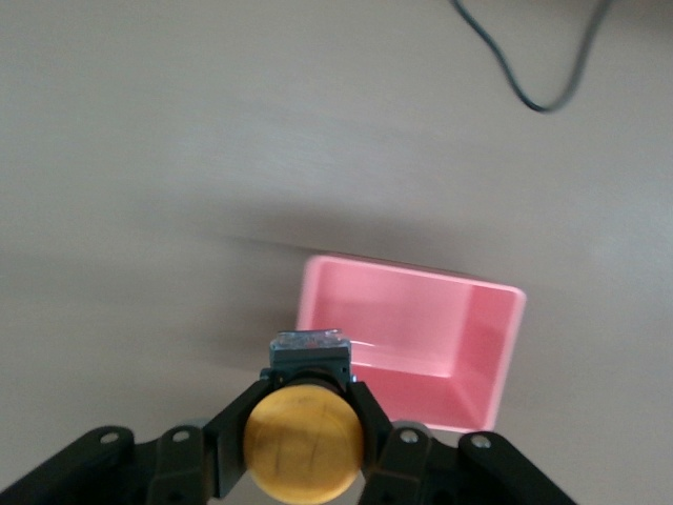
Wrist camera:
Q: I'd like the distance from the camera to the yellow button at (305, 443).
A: around 12.4 centimeters
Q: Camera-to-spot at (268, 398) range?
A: around 13.2 centimeters
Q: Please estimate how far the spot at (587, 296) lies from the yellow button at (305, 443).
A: around 32.2 centimeters
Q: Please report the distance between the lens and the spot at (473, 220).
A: around 33.6 centimeters
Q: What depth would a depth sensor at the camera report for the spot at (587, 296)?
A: around 35.2 centimeters
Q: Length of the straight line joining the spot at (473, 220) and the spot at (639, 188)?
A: around 14.4 centimeters
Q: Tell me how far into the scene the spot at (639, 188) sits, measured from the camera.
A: around 33.9 centimeters
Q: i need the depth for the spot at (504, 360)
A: around 30.0 centimeters
